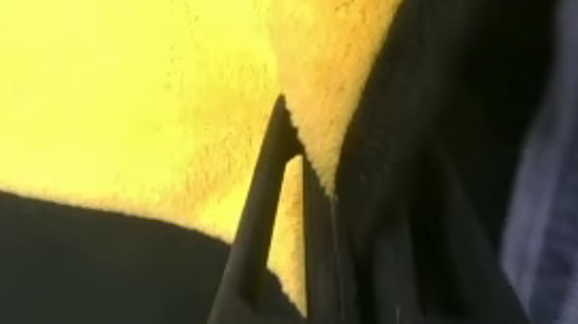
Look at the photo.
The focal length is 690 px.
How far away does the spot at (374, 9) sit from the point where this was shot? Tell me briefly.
108 mm or so.

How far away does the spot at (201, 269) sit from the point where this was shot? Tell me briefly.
200 mm or so.

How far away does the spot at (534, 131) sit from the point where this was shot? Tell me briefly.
163 mm or so.

